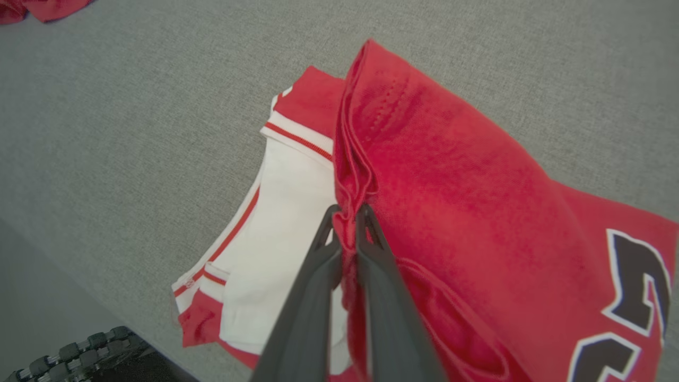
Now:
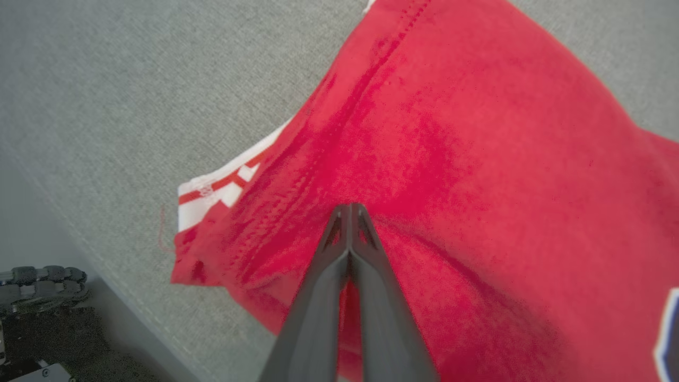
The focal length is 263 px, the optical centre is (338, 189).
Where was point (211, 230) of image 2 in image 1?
[198, 309]
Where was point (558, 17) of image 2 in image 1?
[436, 61]
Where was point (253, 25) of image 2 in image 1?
[196, 146]
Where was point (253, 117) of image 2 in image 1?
[211, 219]
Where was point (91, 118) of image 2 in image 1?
[109, 240]
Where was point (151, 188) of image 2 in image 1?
[160, 282]
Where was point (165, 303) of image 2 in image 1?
[188, 356]
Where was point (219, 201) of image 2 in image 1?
[198, 290]
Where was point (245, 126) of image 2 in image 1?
[208, 227]
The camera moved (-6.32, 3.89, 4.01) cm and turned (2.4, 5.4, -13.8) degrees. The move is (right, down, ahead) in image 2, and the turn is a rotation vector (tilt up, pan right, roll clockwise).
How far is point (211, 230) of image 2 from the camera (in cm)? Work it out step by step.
Match in image 1: (198, 309)
Lens distortion: small
With the camera's turn undone = (198, 309) rotated by (-2.4, -5.4, 13.8) degrees = (133, 287)
Disparity in x = 133 − 211 = -78 px
Pixels from centre = 133 − 338 = -205 px
Depth = (focal length × move right − pixels from centre × move ahead) / disparity = (263 × (-6.32) − (-205) × 4.01) / (-78) = (-1662.16 − (-822.05)) / (-78) = -840.11 / (-78) = 10.8 cm
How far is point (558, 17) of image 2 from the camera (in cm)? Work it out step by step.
Match in image 1: (436, 61)
Lens distortion: too large to triangulate
Depth by eye ≈ 14.9 cm
